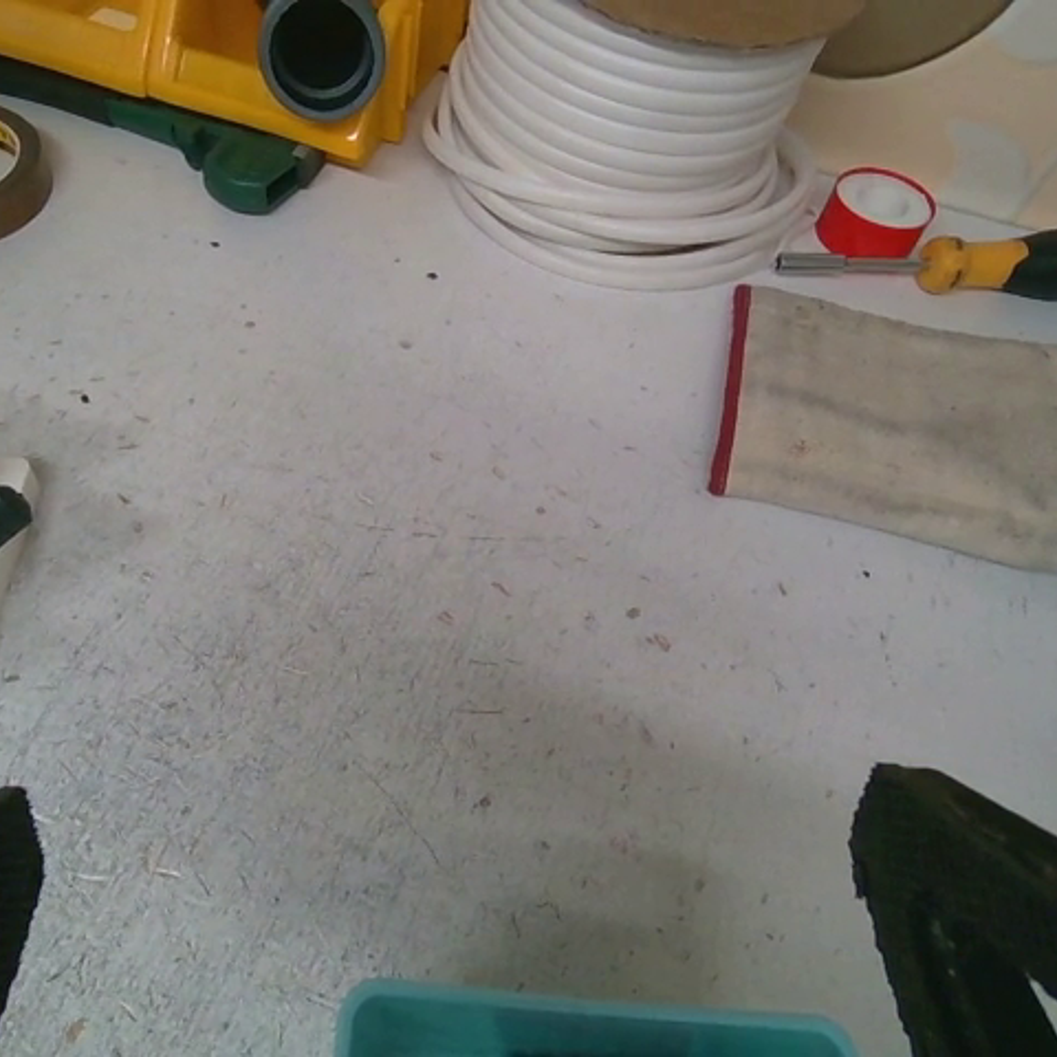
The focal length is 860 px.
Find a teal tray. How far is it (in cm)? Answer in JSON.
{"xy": [584, 1025], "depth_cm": 18.4}
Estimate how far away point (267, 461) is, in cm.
34.0
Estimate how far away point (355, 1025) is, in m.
0.176
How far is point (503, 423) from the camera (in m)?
0.360
